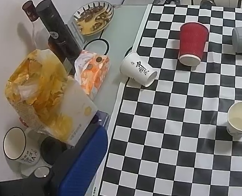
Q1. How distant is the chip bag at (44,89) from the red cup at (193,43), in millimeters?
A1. 429 mm or so.

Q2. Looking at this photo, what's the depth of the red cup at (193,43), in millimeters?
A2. 603 mm from the camera.

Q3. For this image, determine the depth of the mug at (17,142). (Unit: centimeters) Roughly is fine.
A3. Looks like 62 cm.

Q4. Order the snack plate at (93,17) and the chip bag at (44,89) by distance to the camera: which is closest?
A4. I'd say the chip bag.

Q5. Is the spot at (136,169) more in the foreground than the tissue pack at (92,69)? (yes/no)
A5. Yes.

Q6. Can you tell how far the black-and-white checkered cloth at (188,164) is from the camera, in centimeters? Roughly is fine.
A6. 53 cm, roughly.

